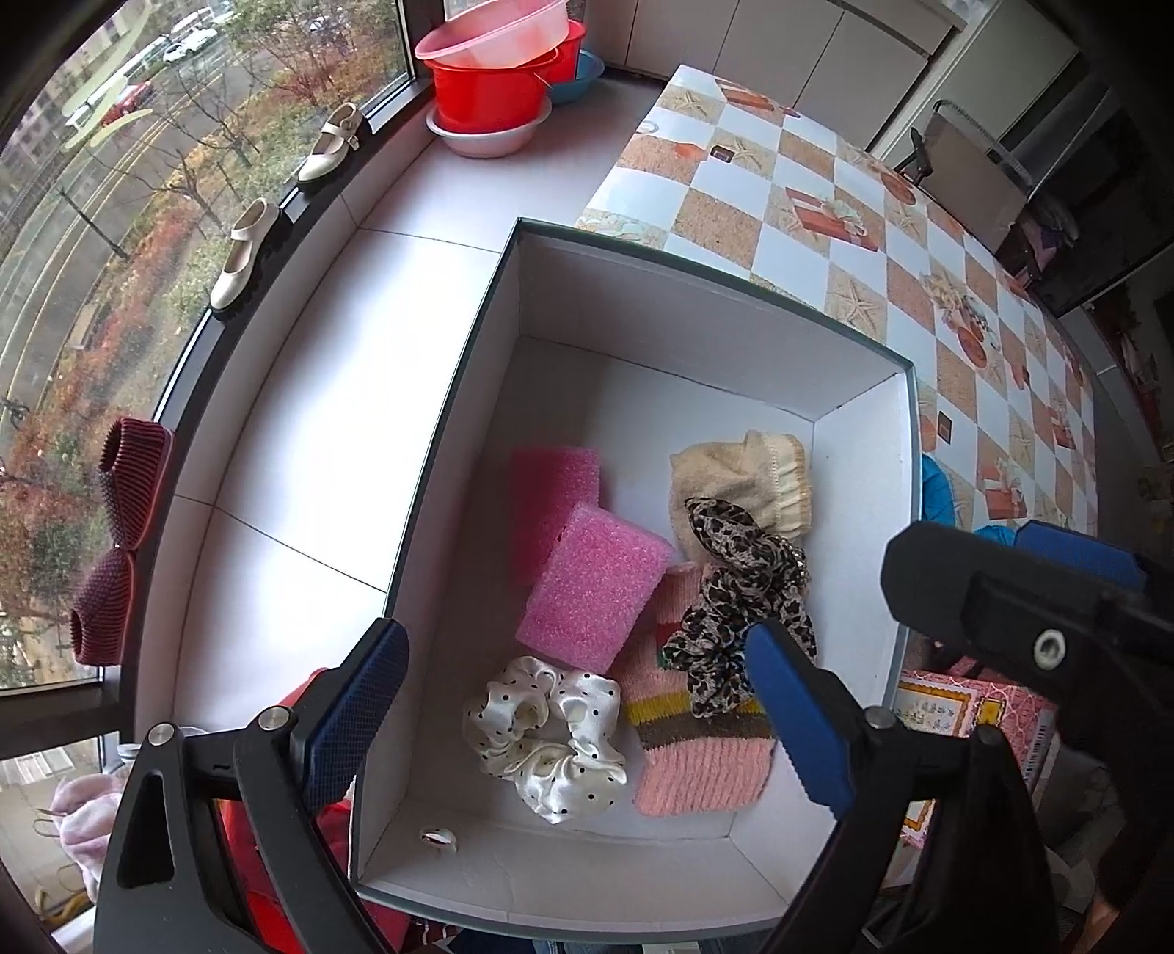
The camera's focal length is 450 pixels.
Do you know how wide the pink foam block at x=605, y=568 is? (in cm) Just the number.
4.6

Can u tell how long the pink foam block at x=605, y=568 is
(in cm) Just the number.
6.9

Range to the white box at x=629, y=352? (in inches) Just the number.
9.8

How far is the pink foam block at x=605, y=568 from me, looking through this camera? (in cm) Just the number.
19.1

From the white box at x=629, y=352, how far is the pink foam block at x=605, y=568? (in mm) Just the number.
128

